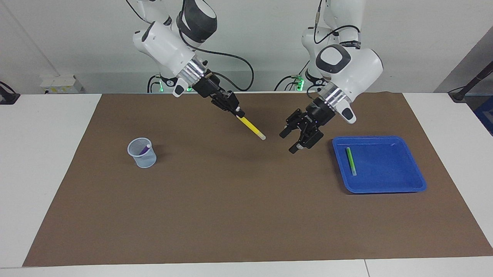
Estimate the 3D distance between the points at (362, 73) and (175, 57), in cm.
49.4
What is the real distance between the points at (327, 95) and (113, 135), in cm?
93.3
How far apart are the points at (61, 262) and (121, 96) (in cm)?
75.7
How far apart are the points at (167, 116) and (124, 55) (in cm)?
94.9
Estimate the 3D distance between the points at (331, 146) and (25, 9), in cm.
195.5
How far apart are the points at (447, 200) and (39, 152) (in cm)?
168.1
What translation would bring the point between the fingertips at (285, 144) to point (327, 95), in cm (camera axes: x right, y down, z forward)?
10.1, -13.6, -8.5
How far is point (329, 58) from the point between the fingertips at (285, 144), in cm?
27.8
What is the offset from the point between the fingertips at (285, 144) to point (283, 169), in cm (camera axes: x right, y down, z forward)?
3.2, 11.3, 25.4
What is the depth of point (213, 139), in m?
1.070
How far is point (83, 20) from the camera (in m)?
1.525
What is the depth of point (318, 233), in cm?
84.1
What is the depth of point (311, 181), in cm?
95.9
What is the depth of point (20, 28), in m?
1.532
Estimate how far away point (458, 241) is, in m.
0.836
